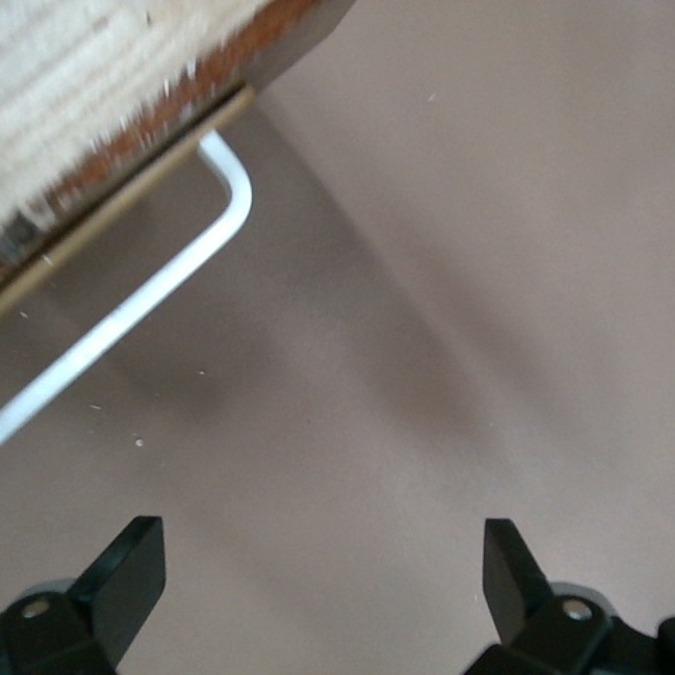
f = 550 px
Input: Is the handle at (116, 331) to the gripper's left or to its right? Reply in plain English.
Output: For alignment with the handle at (116, 331), the direction of travel is left.
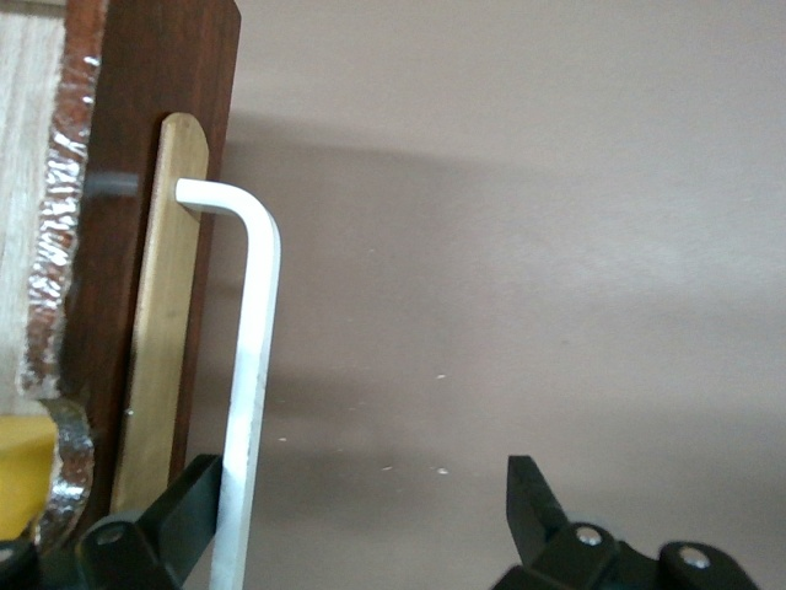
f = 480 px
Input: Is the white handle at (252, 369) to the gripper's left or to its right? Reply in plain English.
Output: For alignment with the white handle at (252, 369), the direction of travel is left.
